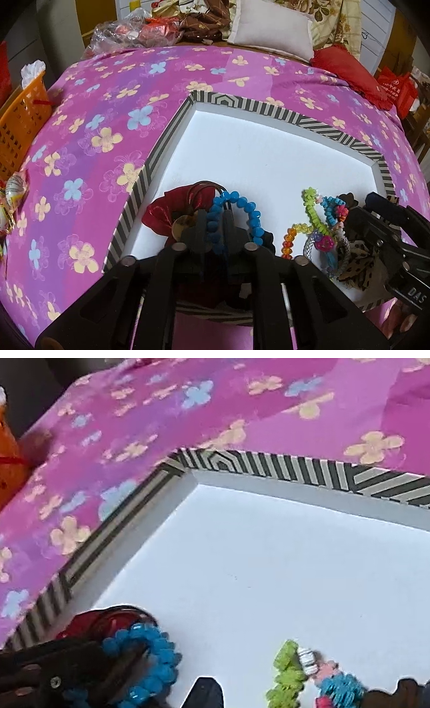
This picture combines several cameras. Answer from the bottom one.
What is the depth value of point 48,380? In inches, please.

52.6 inches

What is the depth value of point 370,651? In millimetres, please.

165 millimetres

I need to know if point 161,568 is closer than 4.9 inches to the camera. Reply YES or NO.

NO

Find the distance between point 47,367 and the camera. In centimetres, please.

132.3 centimetres

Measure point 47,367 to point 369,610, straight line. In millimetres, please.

1483 millimetres

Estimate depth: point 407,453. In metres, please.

0.254 metres

